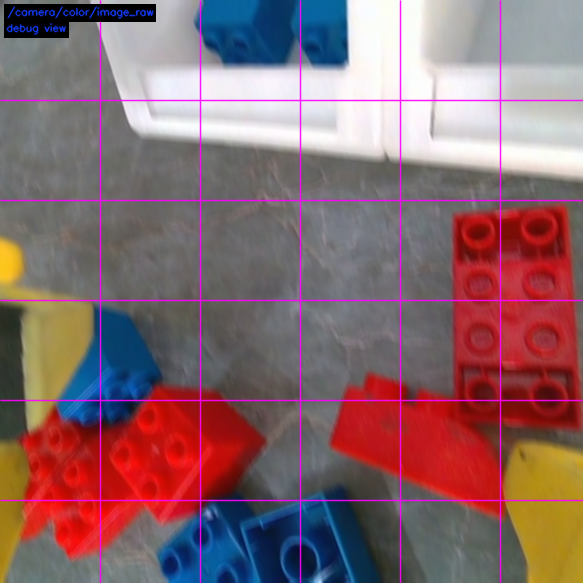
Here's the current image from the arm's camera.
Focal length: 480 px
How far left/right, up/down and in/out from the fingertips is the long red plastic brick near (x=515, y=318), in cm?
7.1 cm to the right, 0.6 cm up, 4.8 cm forward.
